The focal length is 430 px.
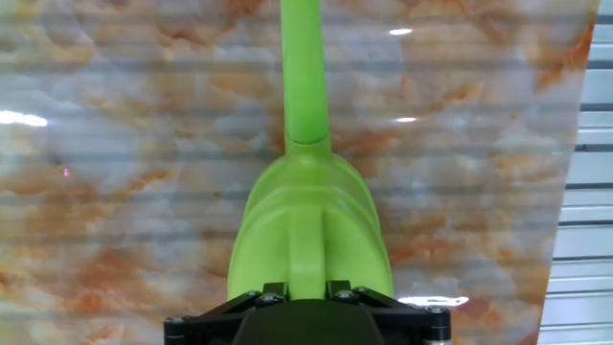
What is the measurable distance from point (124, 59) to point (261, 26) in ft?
0.406

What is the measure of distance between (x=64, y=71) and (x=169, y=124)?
0.322ft

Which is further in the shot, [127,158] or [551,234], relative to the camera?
[551,234]

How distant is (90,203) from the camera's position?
412 millimetres

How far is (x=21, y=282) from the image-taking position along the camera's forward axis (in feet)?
1.402

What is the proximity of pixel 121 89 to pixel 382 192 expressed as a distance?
0.856ft

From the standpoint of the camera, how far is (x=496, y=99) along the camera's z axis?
0.411 m

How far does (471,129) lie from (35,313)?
469 mm

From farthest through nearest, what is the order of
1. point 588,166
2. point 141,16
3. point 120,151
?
point 588,166
point 120,151
point 141,16

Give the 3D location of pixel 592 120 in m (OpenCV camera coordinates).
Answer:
(0.276, -0.057, 0.424)

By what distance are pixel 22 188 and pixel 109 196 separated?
7.9 centimetres

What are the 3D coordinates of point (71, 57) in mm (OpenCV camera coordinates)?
(-208, -106, 379)

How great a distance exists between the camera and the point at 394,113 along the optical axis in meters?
0.409

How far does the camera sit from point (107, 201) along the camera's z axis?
16.26 inches

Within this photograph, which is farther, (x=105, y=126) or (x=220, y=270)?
(x=220, y=270)

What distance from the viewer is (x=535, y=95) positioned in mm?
413

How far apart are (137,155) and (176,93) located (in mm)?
70

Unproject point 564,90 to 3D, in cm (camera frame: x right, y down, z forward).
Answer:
(24.2, -8.4, 41.4)

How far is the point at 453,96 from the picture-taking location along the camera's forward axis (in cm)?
40.8

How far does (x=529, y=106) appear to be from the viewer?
41.5 cm

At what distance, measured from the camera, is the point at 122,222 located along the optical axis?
41.9 cm

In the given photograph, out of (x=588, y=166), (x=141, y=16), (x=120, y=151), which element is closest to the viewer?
(x=141, y=16)

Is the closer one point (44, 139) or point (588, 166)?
point (44, 139)
